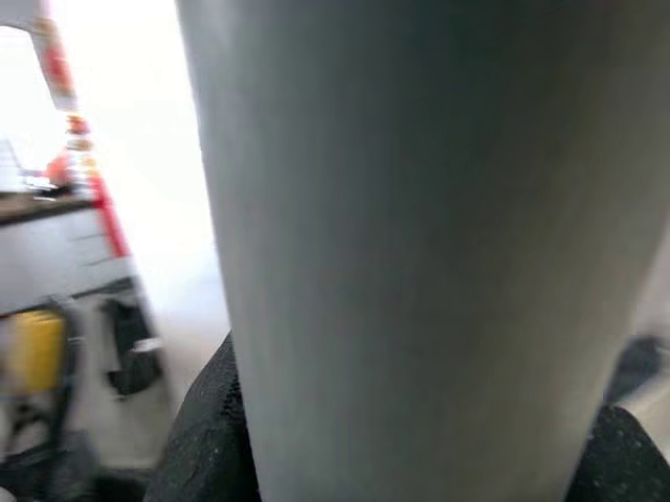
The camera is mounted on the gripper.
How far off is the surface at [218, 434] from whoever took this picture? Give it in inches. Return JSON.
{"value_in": 2.4}
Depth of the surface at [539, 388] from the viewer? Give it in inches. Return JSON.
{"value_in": 2.1}
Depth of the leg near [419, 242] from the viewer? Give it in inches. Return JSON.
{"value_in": 1.9}
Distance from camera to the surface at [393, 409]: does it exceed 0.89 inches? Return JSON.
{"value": true}
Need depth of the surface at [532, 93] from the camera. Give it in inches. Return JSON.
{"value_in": 1.7}
